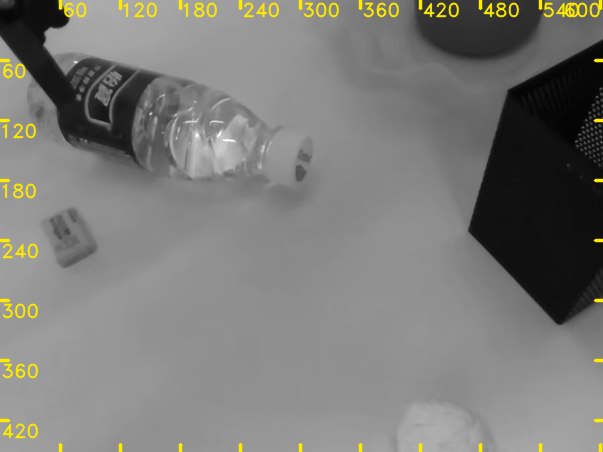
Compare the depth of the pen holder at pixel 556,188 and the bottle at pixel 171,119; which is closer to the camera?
The closer one is the pen holder.
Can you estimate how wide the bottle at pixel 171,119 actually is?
Something like 5.8 cm.
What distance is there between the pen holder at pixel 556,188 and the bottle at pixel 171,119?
Estimated: 20.8 cm.
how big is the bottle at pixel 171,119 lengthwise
18.3 cm end to end.
